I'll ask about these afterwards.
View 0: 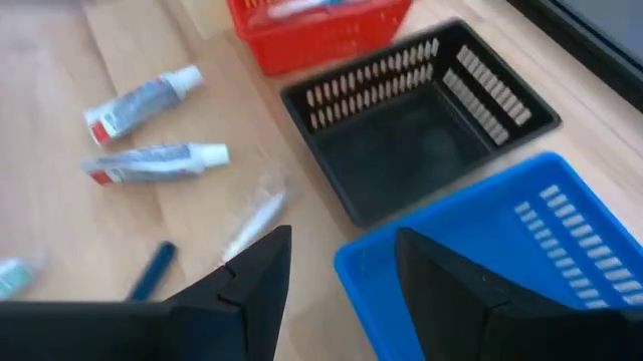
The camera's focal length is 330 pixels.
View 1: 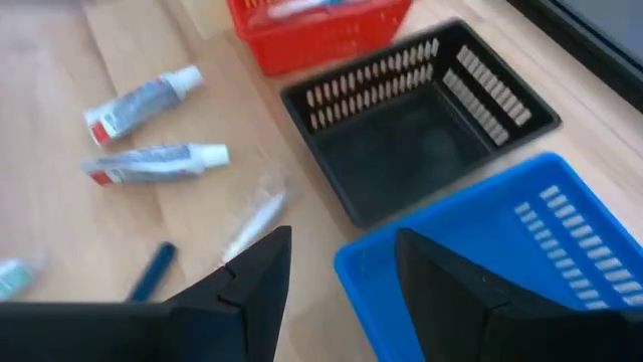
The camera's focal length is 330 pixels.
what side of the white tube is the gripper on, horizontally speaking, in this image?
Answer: Right
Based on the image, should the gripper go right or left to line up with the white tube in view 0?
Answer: Left
